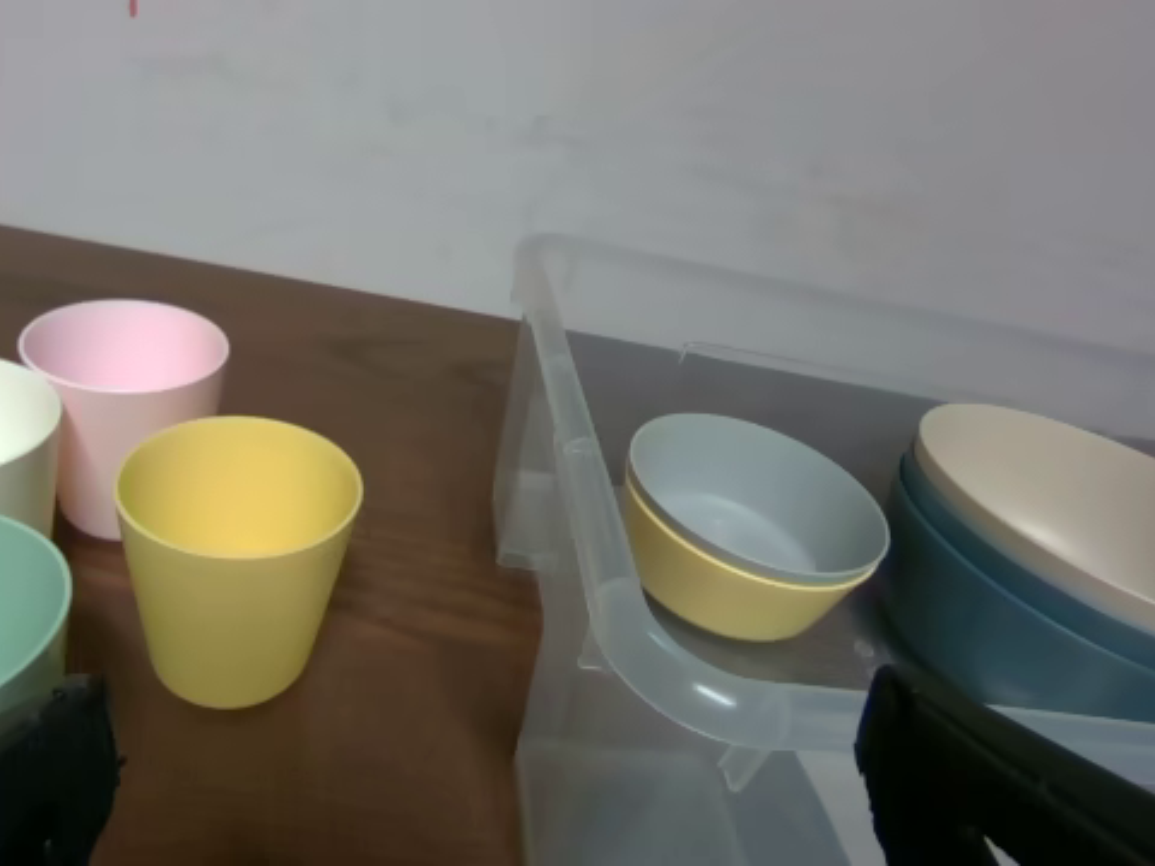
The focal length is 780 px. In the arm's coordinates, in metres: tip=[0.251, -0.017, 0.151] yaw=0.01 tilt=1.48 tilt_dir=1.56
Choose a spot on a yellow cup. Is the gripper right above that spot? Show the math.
Yellow cup: at (239, 491)
Going straight down, the gripper lands: below the picture
Offset right in the picture ≈ -0.063 m
Offset up in the picture ≈ 0.174 m
Picture right, in the arm's axes = (cos(yaw), sin(yaw)) = (cos(0.01), sin(0.01)) = (1.000, 0.010)
Picture up, in the arm's axes = (-sin(yaw), cos(yaw)) = (-0.010, 1.000)
Move = offset right × picture right + offset up × picture up = -0.063 × (1.000, 0.010) + 0.174 × (-0.010, 1.000) = (-0.065, 0.173) m
Target = tip + move = (0.251, -0.017) + (-0.065, 0.173) = (0.186, 0.156) m
Length of the move = √((-0.065)² + 0.173²) = 0.185 m
Lined up (within 0.02 m)? 0.185 ≥ 0.02, so no
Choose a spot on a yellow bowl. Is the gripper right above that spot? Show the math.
Yellow bowl: at (725, 600)
Going straight down, the gripper lands: below the picture
Offset right in the picture ≈ 0.137 m
Offset up in the picture ≈ 0.179 m
Picture right, in the arm's axes = (cos(yaw), sin(yaw)) = (cos(0.01), sin(0.01)) = (1.000, 0.010)
Picture up, in the arm's axes = (-sin(yaw), cos(yaw)) = (-0.010, 1.000)
Move = offset right × picture right + offset up × picture up = 0.137 × (1.000, 0.010) + 0.179 × (-0.010, 1.000) = (0.135, 0.180) m
Target = tip + move = (0.251, -0.017) + (0.135, 0.180) = (0.386, 0.163) m
Length of the move = √(0.135² + 0.180²) = 0.225 m
Lined up (within 0.02 m)? 0.225 ≥ 0.02, so no
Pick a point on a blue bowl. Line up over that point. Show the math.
Blue bowl: at (982, 638)
Going straight down, the gripper lands: below the picture
Offset right in the picture ≈ 0.242 m
Offset up in the picture ≈ 0.166 m
Picture right, in the arm's axes = (cos(yaw), sin(yaw)) = (cos(0.01), sin(0.01)) = (1.000, 0.010)
Picture up, in the arm's axes = (-sin(yaw), cos(yaw)) = (-0.010, 1.000)
Move = offset right × picture right + offset up × picture up = 0.242 × (1.000, 0.010) + 0.166 × (-0.010, 1.000) = (0.240, 0.168) m
Target = tip + move = (0.251, -0.017) + (0.240, 0.168) = (0.491, 0.151) m
Length of the move = √(0.240² + 0.168²) = 0.293 m
Lined up to begin with (within 0.02 m)? 0.293 ≥ 0.02, so no
